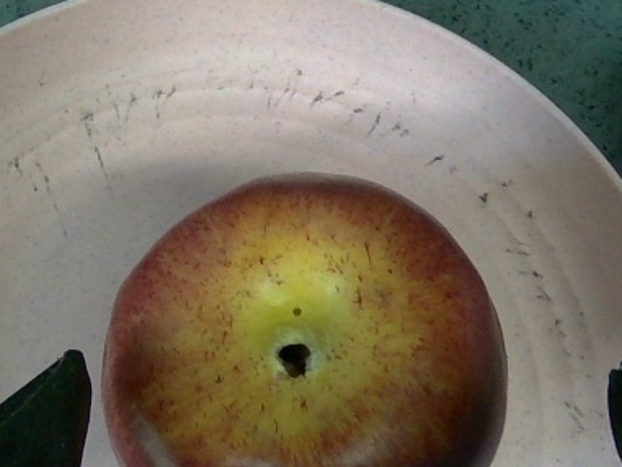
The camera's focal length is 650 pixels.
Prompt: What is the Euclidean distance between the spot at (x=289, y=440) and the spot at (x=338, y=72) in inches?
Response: approximately 5.1 in

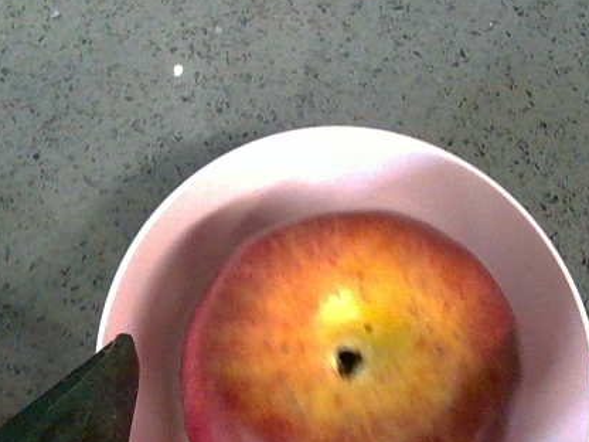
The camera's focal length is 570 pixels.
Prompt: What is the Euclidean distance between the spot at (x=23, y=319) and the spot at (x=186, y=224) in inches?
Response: approximately 2.7 in

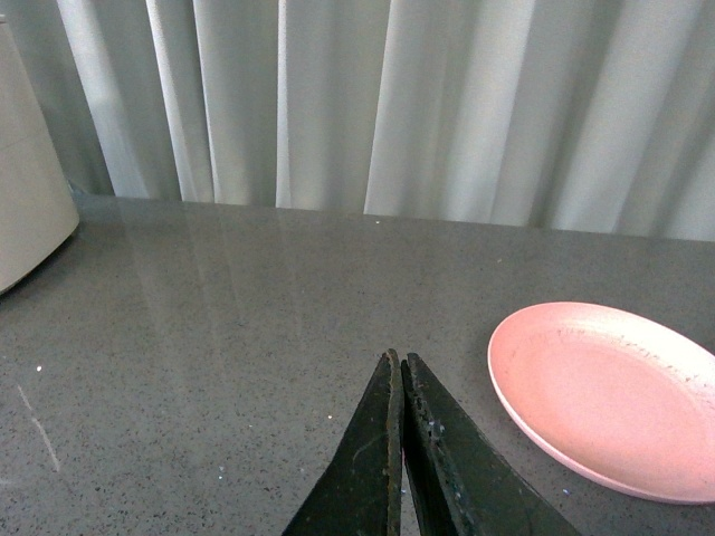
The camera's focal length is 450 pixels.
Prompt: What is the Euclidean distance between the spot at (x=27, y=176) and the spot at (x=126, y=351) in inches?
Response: approximately 10.9 in

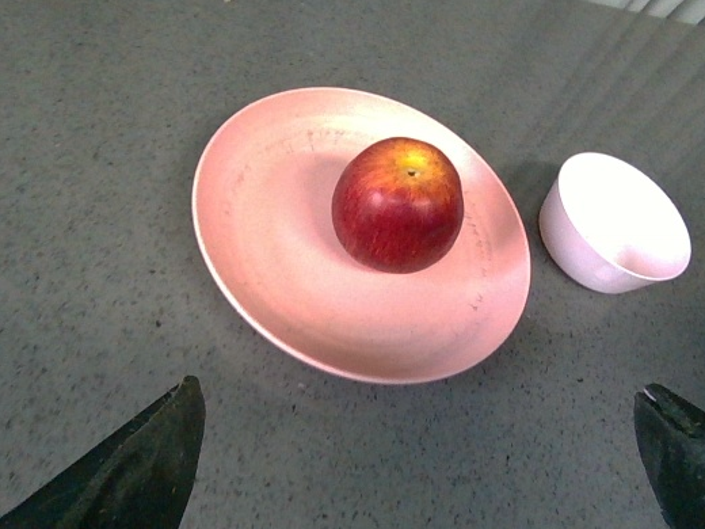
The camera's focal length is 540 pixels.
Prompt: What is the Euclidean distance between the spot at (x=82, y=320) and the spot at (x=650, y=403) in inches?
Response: approximately 10.3 in

